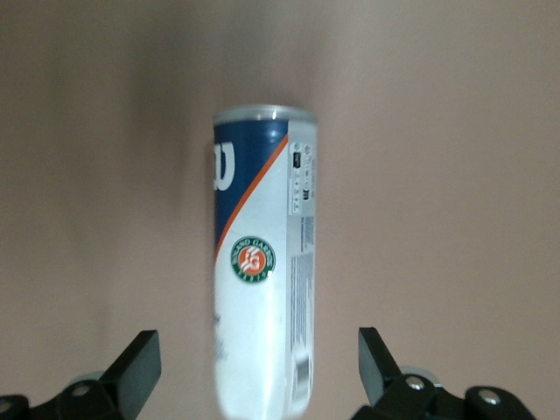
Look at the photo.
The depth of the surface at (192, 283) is 28.2 cm.
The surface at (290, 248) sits 20.8 cm from the camera.
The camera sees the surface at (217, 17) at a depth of 25.3 cm.
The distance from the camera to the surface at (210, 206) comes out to 27.3 cm.
